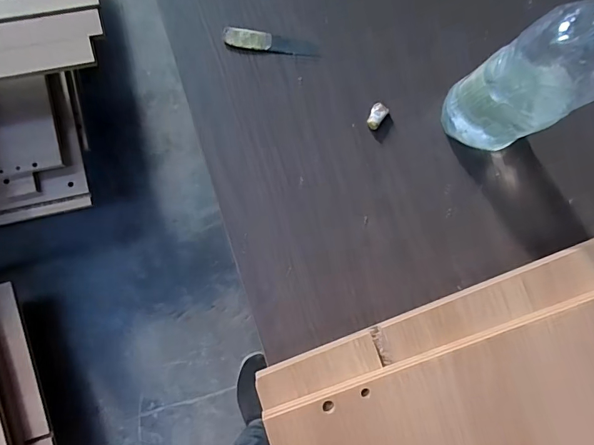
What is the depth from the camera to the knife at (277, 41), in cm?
45.1
